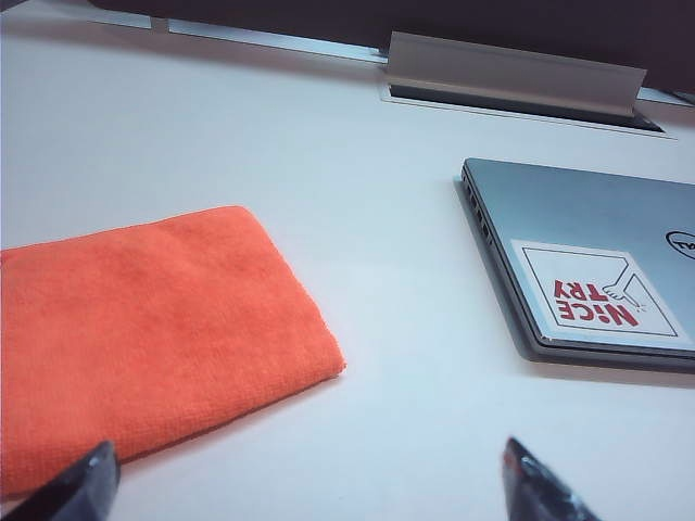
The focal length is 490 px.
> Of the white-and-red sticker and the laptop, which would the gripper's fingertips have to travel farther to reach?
laptop
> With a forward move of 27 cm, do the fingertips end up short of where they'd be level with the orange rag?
no
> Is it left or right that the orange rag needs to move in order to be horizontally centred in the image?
right
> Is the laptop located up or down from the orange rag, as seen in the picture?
up
